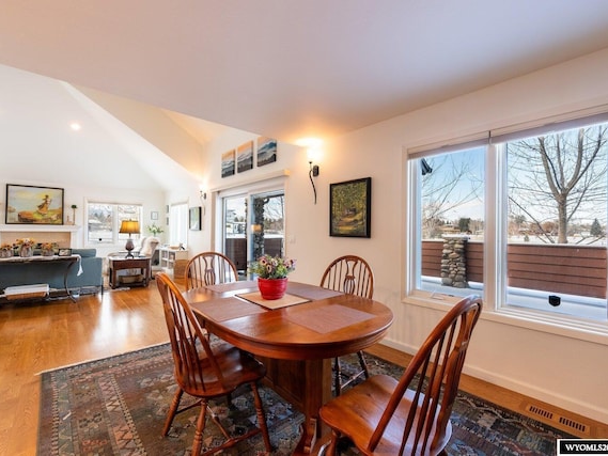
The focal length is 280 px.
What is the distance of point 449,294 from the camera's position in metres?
2.61

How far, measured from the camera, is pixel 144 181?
790 cm

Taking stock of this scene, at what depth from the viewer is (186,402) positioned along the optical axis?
1.91 metres

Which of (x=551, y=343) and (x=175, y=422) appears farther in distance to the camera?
(x=551, y=343)

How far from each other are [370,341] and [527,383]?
61.4 inches

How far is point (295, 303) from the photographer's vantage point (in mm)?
1843

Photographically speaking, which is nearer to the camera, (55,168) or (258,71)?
(258,71)

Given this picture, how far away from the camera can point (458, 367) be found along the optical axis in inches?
42.1

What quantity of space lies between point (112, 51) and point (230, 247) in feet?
13.3

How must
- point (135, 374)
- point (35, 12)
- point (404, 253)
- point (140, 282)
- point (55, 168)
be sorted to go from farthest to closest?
point (55, 168), point (140, 282), point (404, 253), point (135, 374), point (35, 12)

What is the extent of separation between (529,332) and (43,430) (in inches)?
125

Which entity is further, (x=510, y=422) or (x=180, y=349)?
(x=510, y=422)

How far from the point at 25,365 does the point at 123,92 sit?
8.02ft

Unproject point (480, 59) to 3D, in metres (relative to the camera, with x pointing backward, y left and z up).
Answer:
(-1.91, -1.14, 1.10)

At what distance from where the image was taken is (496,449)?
158cm

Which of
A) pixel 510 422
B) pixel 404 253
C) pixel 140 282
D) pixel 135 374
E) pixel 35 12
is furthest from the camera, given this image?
pixel 140 282

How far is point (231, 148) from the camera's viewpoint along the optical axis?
5195mm

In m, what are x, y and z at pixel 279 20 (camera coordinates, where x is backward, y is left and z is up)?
(-1.53, 0.14, 1.12)

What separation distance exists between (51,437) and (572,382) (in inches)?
125

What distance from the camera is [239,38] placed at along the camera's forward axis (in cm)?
167

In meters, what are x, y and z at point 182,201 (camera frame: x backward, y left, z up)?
(-7.27, 3.20, 0.70)

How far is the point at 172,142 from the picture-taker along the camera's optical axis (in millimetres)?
5697

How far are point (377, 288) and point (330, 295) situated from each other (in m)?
1.04
